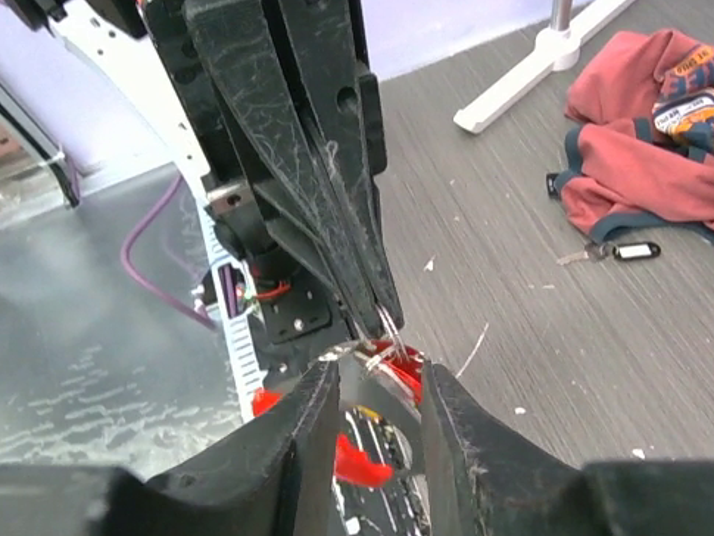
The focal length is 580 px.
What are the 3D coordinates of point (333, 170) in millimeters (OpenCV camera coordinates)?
(-8, -32, 196)

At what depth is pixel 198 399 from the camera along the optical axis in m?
0.602

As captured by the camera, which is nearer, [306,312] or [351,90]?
[351,90]

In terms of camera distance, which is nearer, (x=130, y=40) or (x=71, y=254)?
(x=130, y=40)

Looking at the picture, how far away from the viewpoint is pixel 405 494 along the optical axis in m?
0.500

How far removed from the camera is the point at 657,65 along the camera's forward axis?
0.607 meters

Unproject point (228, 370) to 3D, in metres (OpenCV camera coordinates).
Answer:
(-0.135, 0.109, 0.614)

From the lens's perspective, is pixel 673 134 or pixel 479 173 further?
pixel 479 173

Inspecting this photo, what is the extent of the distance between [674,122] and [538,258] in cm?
20.1

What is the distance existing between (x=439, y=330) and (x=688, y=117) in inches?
13.49

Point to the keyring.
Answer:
(387, 351)

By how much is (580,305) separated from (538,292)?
44 mm

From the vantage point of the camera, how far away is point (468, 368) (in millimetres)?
552

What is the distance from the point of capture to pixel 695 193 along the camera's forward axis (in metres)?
0.548

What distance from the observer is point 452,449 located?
86 millimetres

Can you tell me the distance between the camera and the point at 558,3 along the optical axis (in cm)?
70.0

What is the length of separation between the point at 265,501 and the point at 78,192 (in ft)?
2.830

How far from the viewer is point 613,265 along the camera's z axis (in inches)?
22.82
